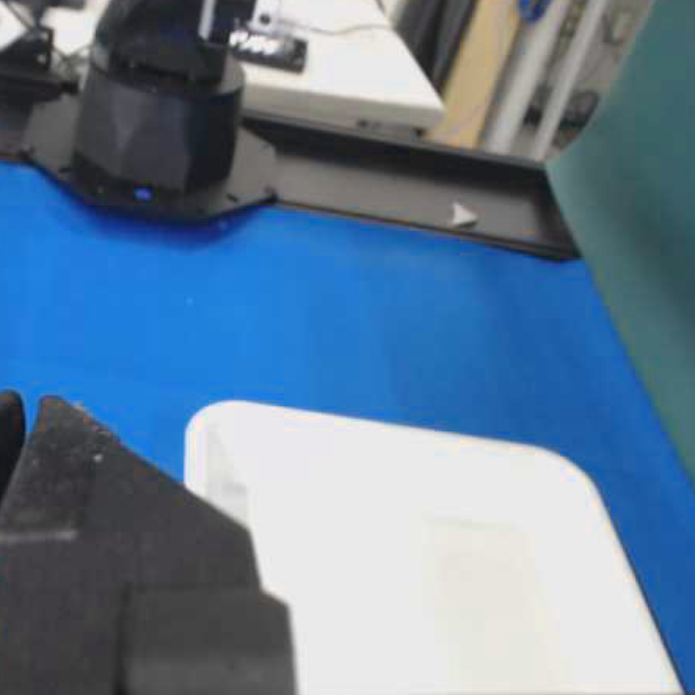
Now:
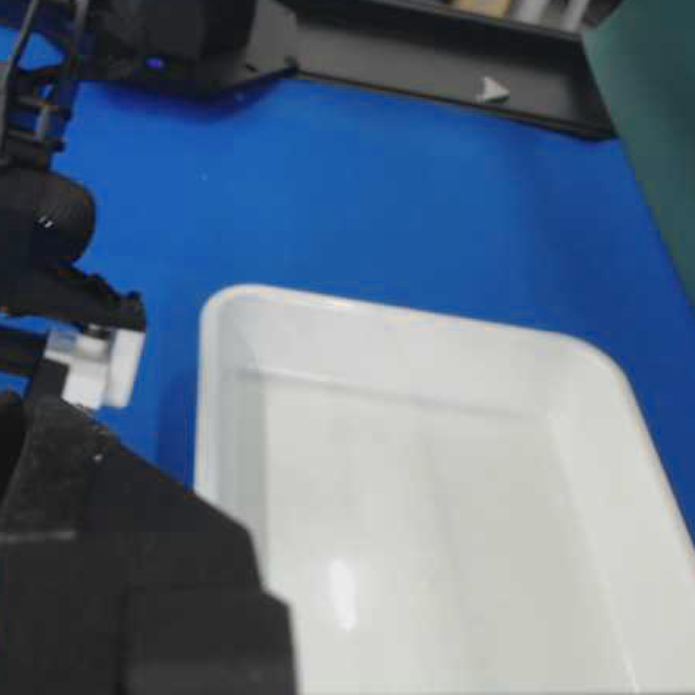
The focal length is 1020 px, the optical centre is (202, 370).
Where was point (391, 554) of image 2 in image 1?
[374, 661]
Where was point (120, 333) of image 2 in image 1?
hidden
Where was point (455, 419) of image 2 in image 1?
[434, 528]
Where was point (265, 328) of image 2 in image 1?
[249, 442]
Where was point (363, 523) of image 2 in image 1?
[346, 631]
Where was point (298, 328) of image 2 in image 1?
[281, 442]
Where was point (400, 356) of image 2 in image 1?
[379, 468]
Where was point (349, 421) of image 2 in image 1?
[331, 531]
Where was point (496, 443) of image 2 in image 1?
[474, 551]
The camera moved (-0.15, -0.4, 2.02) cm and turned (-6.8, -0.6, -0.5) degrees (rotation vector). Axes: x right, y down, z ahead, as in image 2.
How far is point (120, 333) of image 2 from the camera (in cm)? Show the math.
Match in image 1: hidden, so can't triangulate
Depth ≈ 32.2 cm
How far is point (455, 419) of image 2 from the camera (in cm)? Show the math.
Match in image 1: (434, 528)
Lens distortion: small
Corrected for the turn = (434, 528) rotated by (6.8, 0.6, 0.5) degrees = (442, 408)
Parallax in x = 442 − 455 = -13 px
Pixels from centre = 442 − 202 = 240 px
Depth = (focal length × move right − pixels from centre × move ahead) ÷ parallax = (1020 × (-0.15) − 240 × 2.02) ÷ (-13) = (-153 − 484.8) ÷ (-13) = -637.8 ÷ (-13) = 49.1 cm
